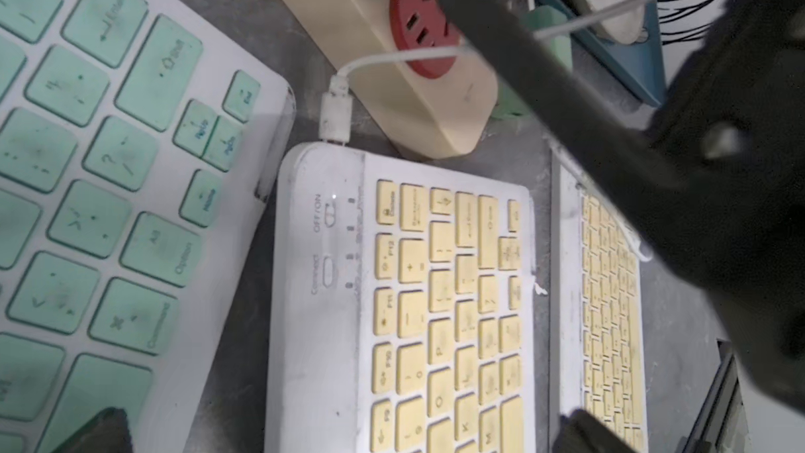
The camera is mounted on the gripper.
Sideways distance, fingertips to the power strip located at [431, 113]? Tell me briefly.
That's 32 mm to the right.
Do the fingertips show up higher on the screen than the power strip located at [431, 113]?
No.
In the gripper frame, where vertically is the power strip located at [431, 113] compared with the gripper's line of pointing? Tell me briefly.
Move 31 mm up.
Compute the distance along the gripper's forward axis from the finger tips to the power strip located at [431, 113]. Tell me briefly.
Around 94 mm forward.
